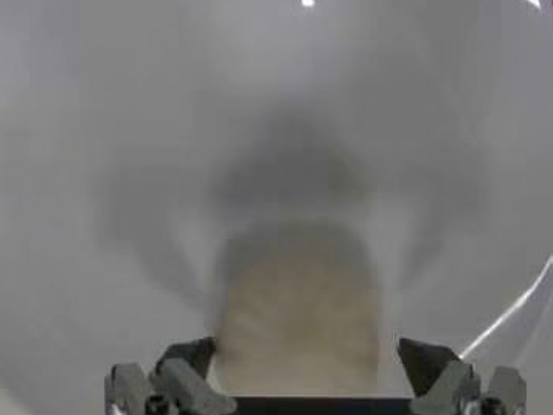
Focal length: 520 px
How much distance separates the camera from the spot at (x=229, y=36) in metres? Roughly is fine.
~0.26m.
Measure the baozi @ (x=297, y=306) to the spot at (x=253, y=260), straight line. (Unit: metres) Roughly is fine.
~0.03m.
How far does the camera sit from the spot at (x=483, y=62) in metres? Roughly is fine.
~0.27m.
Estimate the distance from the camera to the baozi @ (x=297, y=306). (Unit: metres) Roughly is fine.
~0.26m.
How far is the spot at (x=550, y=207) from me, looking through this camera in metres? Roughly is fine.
~0.27m.
